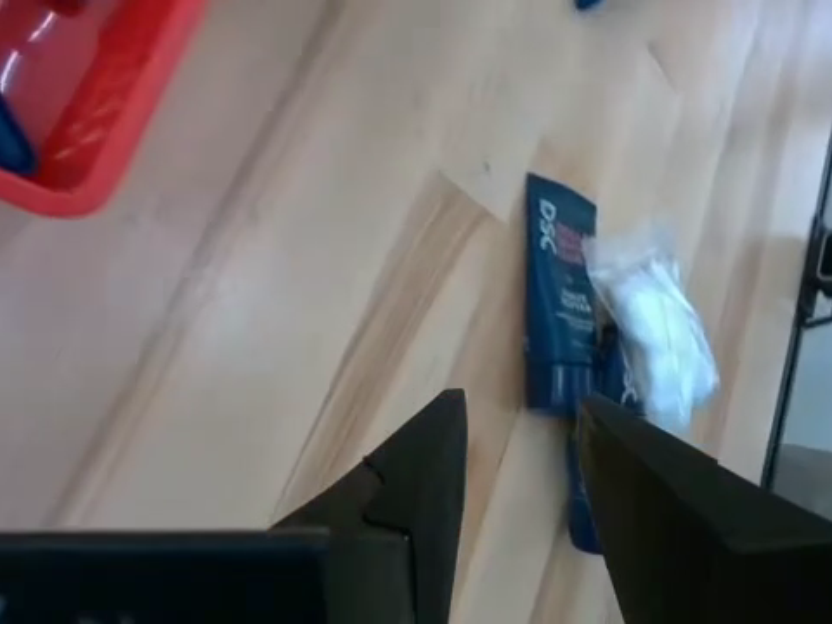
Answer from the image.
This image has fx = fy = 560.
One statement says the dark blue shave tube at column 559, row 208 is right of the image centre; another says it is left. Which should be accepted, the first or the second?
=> the first
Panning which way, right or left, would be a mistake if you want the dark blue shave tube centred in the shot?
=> left
